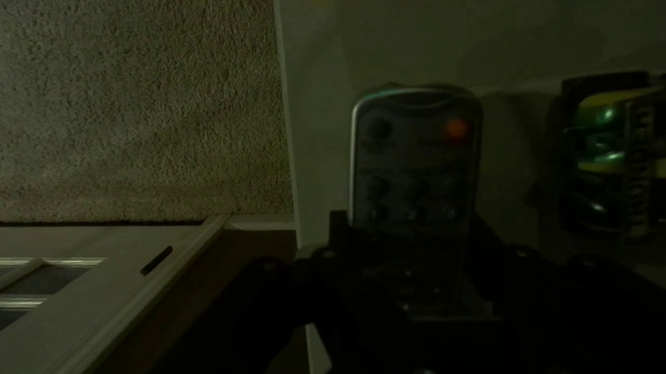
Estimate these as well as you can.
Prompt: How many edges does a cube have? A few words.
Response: Twelve edges

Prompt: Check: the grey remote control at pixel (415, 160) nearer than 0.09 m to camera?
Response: no

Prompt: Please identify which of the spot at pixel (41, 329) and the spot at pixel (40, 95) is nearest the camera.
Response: spot at pixel (41, 329)

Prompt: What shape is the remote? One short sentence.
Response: The remote is a rectangle with rounded corners.

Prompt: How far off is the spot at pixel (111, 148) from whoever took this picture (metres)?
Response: 0.950

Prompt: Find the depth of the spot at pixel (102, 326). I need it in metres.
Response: 0.549

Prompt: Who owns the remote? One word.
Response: Unknown

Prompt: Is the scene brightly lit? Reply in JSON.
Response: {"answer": "no"}

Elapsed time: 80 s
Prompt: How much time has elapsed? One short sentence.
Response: 80 s have elapsed.

